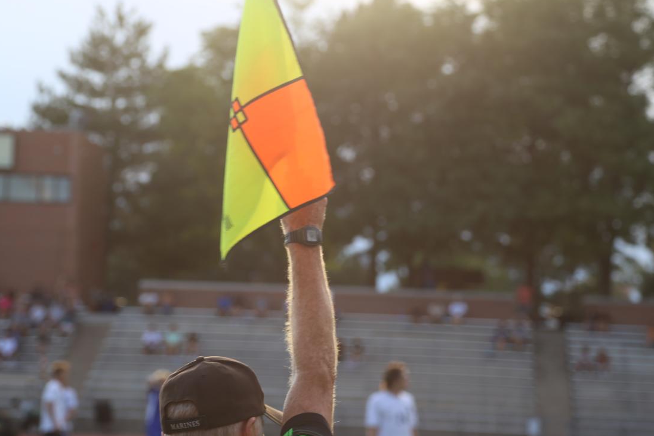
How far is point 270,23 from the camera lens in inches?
104

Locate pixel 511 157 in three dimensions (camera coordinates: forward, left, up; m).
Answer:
(46.68, -8.18, 2.68)

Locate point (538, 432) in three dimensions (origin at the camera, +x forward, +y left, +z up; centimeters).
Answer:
(3212, -639, -647)

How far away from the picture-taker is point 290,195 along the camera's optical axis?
8.27 feet

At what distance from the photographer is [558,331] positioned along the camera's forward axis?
4034cm

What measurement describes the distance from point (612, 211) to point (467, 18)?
1110 centimetres

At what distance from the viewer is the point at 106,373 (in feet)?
118

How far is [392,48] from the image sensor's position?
46.9 metres

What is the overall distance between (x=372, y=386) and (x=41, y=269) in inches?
696

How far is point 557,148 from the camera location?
45600 millimetres

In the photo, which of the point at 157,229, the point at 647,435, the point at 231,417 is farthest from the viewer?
the point at 157,229

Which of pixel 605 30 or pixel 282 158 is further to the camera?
pixel 605 30

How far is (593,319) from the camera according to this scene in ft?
131

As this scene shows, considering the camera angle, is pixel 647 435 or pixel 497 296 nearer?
pixel 647 435

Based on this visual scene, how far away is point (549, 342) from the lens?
3863cm

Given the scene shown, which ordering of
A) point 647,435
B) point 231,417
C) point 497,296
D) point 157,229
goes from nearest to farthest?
point 231,417 < point 647,435 < point 497,296 < point 157,229

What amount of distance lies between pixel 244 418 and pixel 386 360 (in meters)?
34.7

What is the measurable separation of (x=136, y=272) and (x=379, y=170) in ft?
87.3

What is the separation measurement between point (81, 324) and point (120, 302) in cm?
1575

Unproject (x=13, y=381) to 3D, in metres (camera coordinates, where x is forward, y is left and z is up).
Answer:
(34.13, 10.26, -5.35)

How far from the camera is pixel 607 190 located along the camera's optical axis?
4434cm

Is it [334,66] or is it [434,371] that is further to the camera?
[334,66]

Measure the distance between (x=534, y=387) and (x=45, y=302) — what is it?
19.4 metres
